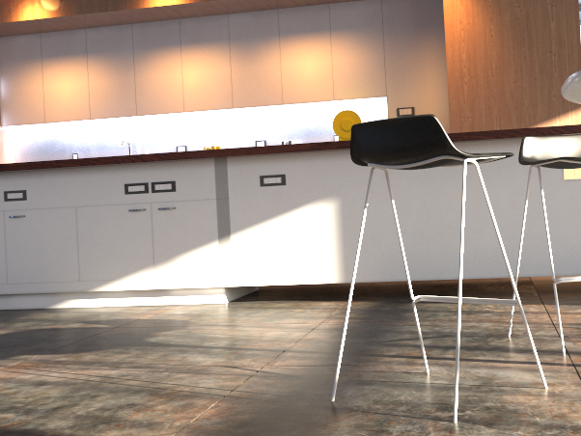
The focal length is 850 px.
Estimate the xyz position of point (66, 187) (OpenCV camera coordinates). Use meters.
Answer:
(-1.45, -0.20, 5.57)

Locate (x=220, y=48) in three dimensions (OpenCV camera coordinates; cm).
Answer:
(-66, -161, 808)

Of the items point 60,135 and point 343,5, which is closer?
point 343,5

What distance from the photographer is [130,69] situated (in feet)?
27.2

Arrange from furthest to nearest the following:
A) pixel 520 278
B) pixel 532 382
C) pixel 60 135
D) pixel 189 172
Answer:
pixel 60 135 → pixel 520 278 → pixel 189 172 → pixel 532 382

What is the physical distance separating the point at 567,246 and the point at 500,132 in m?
0.76

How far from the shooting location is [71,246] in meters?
5.57

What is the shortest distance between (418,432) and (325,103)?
615cm

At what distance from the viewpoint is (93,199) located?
5.53 meters

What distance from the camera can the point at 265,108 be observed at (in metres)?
8.24

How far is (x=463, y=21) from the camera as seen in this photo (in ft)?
23.0

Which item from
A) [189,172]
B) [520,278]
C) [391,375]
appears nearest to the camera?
[391,375]

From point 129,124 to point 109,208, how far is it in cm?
320

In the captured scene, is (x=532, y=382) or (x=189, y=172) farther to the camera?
(x=189, y=172)

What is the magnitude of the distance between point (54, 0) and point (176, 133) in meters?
1.67

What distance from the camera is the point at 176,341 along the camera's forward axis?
392cm

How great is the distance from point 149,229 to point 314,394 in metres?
2.97

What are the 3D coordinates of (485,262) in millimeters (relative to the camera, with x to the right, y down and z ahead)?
(1143, 262, 4981)

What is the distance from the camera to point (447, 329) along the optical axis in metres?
3.84

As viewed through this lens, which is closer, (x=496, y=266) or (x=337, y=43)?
(x=496, y=266)

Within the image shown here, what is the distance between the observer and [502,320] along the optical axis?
401cm

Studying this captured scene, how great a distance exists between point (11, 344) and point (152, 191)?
1.60 meters

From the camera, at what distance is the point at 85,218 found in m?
5.55
